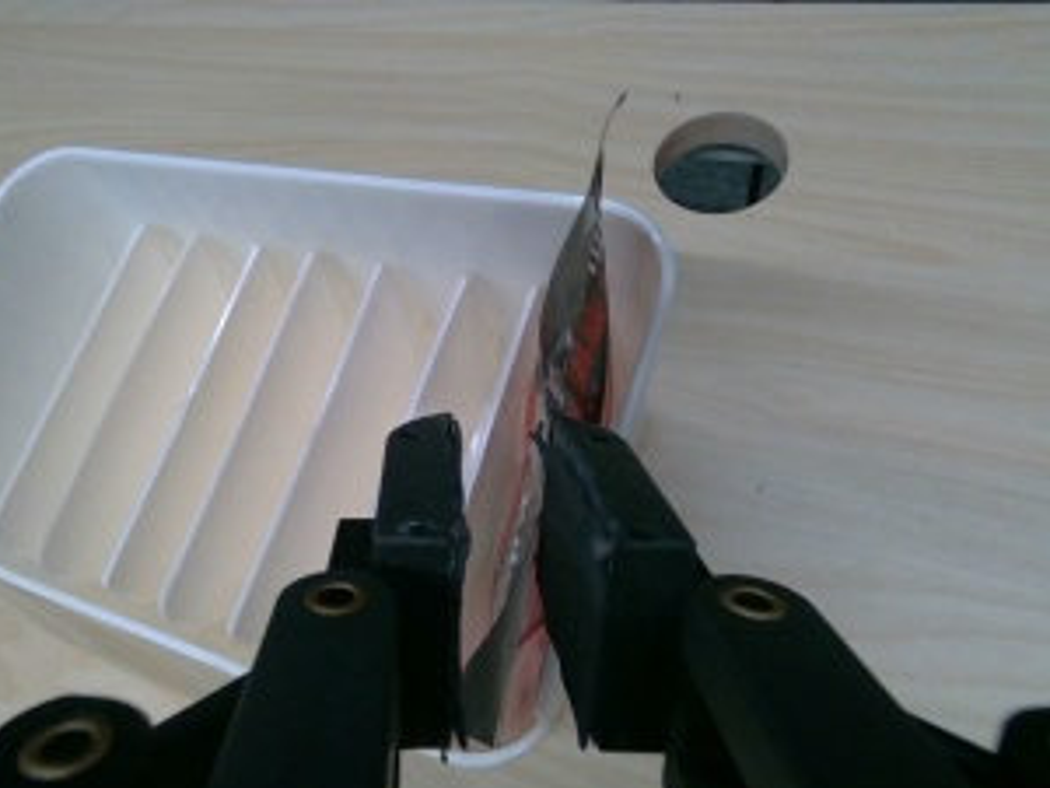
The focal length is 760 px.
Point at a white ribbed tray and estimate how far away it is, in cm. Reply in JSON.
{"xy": [204, 316], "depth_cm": 26.6}
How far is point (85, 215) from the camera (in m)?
0.280
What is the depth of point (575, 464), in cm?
9.0
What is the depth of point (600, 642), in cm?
7.5
